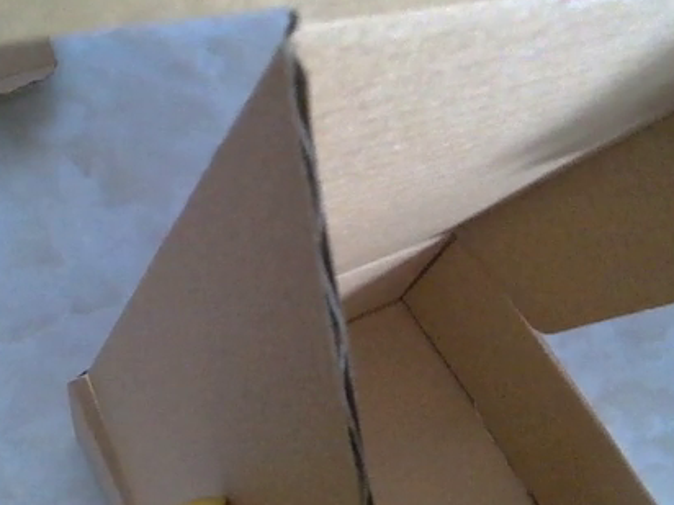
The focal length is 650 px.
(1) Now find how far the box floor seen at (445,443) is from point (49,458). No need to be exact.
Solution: roughly 15 centimeters
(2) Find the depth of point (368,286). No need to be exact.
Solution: roughly 23 centimeters
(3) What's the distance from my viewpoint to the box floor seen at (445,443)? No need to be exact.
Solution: roughly 25 centimeters
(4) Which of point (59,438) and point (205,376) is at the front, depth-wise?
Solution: point (205,376)
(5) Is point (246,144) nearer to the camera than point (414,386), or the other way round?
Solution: point (246,144)
